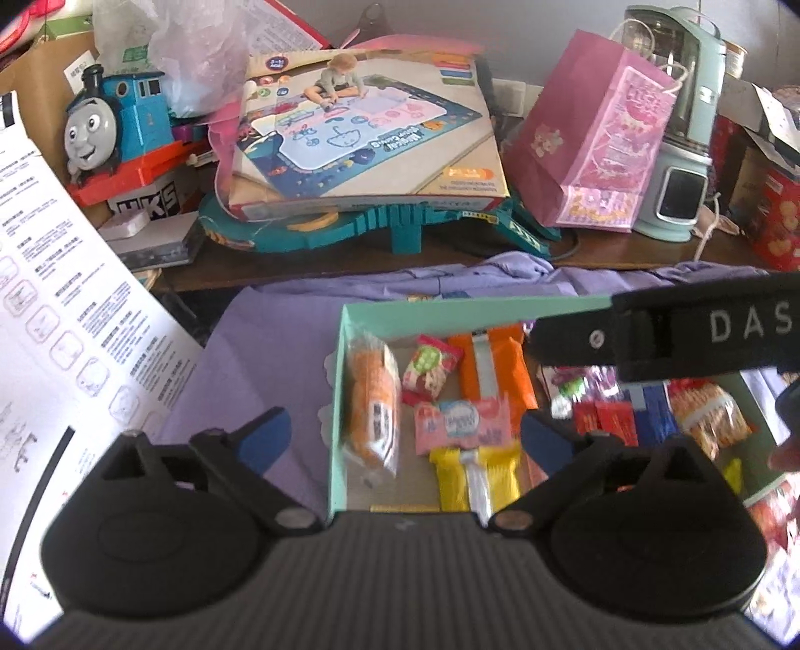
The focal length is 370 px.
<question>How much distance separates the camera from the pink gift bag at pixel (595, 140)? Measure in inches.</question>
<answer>Somewhere near 14.4in.</answer>
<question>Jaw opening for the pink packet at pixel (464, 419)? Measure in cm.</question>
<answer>Best guess: 3.6cm.</answer>
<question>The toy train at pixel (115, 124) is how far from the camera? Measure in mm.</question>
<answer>That's 297mm.</answer>
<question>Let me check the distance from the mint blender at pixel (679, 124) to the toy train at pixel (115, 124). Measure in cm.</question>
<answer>roughly 79.1cm</answer>
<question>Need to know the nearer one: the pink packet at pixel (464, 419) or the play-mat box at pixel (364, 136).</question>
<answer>It looks like the pink packet is nearer.</answer>
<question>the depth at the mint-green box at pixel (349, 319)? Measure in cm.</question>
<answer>The mint-green box at pixel (349, 319) sits about 32.0cm away.</answer>
